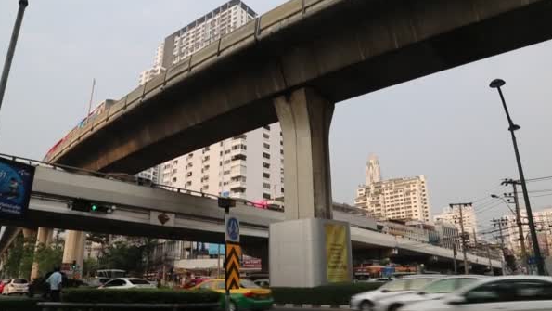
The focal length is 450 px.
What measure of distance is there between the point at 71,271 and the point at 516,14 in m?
41.8

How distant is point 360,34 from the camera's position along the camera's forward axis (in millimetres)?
19756

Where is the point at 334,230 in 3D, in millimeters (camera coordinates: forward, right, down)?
(23235, 3042, 3911)

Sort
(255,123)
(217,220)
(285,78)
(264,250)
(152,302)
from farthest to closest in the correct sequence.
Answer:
(264,250) → (217,220) → (255,123) → (285,78) → (152,302)

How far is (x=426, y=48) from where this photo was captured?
18770 millimetres

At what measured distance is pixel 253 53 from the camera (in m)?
22.5

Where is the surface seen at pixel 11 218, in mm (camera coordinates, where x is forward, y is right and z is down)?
(13972, -8269, 1973)

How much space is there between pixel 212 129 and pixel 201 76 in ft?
13.8

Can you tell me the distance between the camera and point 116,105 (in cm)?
3116

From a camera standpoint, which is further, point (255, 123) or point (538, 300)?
point (255, 123)

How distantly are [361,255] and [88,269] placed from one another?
48.7 metres

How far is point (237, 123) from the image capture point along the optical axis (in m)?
27.0

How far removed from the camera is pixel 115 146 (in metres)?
33.6

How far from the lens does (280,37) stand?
2107cm

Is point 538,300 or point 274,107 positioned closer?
point 538,300

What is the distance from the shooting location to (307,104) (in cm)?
2296

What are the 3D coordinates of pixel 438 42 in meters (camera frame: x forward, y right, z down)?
(18.27, 6.65, -4.64)

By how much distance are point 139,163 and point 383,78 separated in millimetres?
20939

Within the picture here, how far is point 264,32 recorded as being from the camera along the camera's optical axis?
21432mm

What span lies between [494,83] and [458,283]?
44.3ft

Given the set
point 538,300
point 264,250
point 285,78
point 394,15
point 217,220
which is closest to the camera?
point 538,300

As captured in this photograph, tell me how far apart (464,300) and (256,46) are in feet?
53.3

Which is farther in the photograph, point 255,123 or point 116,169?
point 116,169
